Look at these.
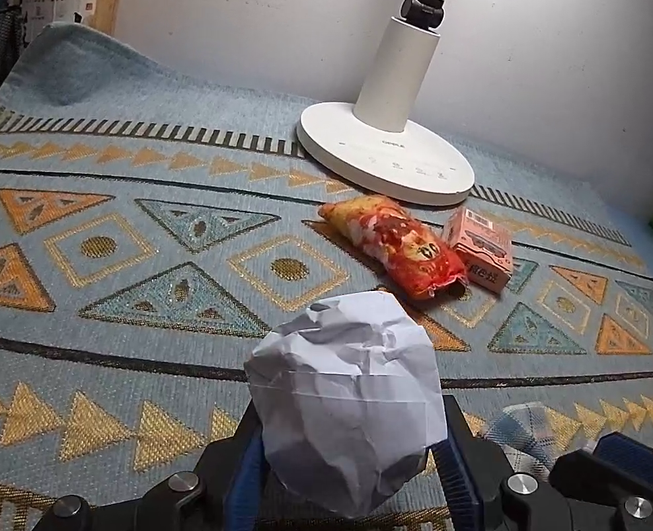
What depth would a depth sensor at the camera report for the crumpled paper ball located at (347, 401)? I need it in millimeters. 86 mm
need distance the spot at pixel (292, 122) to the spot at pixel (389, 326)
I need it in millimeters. 291 mm
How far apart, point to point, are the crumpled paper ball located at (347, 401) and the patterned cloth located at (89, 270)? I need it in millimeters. 145 mm
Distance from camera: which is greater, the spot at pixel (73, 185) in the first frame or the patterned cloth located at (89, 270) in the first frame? The spot at pixel (73, 185) in the first frame
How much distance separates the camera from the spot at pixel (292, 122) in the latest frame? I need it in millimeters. 347 mm
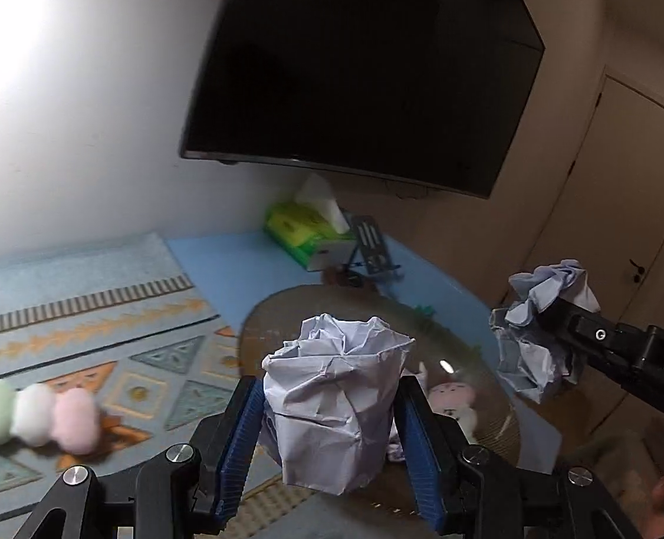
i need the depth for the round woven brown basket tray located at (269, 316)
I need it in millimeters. 312 mm
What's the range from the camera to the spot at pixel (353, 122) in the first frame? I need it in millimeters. 341 mm
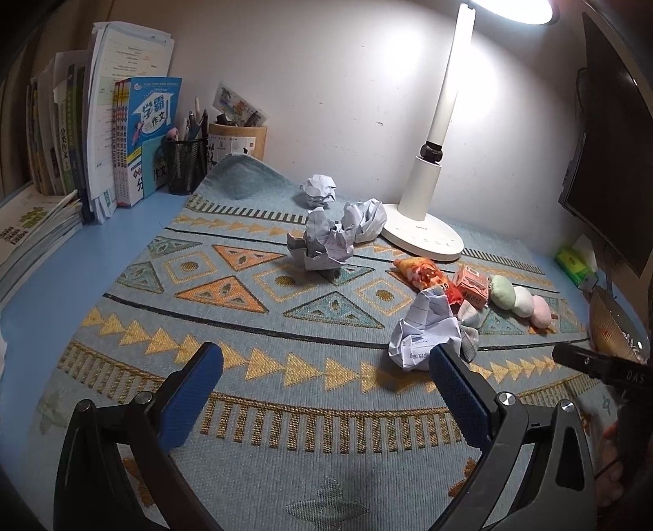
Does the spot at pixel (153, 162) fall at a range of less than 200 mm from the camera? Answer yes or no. No
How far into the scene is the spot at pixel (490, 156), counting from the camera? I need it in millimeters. 379 mm
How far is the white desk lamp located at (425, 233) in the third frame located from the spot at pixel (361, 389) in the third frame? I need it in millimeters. 272 mm
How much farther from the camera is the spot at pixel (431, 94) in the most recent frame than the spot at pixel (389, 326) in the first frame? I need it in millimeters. 228 mm
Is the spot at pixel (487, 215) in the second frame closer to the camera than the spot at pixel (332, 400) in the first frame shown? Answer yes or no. No
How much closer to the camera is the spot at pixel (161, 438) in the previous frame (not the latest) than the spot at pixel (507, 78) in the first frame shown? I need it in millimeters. 155 mm
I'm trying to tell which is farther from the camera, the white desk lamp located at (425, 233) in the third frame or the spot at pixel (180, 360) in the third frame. The white desk lamp located at (425, 233) in the third frame
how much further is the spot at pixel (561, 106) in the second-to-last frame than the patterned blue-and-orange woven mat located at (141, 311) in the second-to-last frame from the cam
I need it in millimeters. 954 mm
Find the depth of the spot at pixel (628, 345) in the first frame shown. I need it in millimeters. 243 mm
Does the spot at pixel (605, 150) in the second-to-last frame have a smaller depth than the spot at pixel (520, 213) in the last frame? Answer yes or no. No
